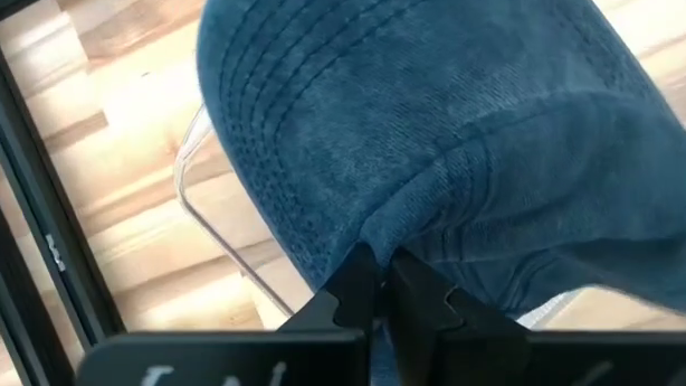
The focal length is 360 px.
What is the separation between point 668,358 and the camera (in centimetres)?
3.4

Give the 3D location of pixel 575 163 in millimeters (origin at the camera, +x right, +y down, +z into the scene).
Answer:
(74, -9, 114)

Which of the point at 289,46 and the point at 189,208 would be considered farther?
the point at 189,208

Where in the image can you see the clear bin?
(193,179)

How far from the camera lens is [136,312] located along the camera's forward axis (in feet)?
0.91

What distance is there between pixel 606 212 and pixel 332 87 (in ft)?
0.33

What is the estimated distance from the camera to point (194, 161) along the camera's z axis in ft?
0.89

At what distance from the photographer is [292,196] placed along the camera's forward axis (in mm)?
120

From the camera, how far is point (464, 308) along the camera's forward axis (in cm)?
6.5

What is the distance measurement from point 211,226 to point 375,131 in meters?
0.20

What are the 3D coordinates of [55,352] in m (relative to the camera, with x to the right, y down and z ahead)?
(-0.224, 0.125, 0.279)

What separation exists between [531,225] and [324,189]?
0.07 m

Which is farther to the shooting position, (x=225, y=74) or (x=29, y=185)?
(x=29, y=185)

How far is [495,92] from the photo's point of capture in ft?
0.36

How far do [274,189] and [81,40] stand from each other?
0.26 m

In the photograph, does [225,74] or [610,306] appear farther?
[610,306]

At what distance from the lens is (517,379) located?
0.121 ft

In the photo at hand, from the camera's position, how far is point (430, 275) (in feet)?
0.26
